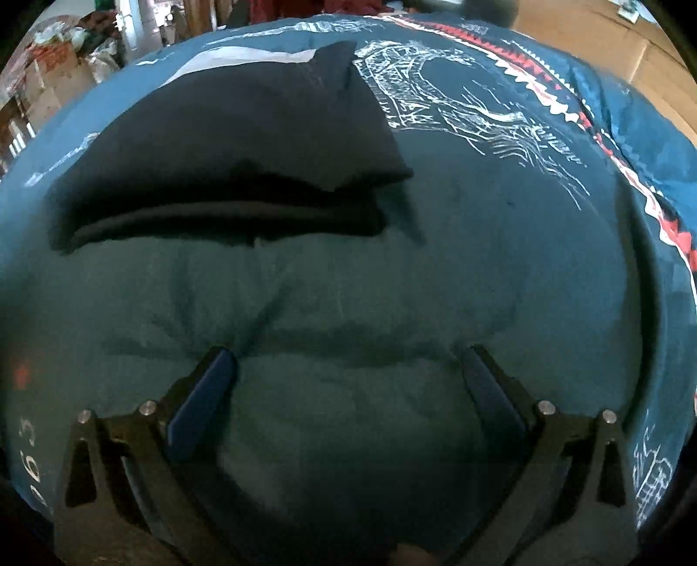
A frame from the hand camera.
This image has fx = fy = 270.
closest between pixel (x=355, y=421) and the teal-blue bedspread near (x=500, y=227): pixel (x=355, y=421)
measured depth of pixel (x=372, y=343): 3.8 inches
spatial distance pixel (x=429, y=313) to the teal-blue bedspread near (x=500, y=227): 2.4 inches
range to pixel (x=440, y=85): 8.1 inches
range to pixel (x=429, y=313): 4.0 inches
